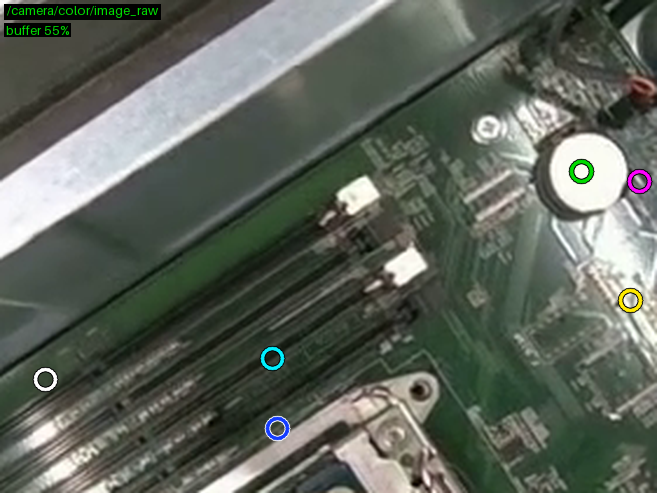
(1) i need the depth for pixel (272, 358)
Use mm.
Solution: around 234 millimetres
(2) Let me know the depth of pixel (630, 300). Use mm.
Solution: around 243 millimetres
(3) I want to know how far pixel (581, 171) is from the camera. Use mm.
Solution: around 240 millimetres
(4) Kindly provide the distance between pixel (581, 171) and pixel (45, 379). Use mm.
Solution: around 146 millimetres
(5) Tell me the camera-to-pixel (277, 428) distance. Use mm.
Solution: around 234 millimetres
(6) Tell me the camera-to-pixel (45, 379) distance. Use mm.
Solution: around 231 millimetres
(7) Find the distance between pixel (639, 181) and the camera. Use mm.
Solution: around 246 millimetres
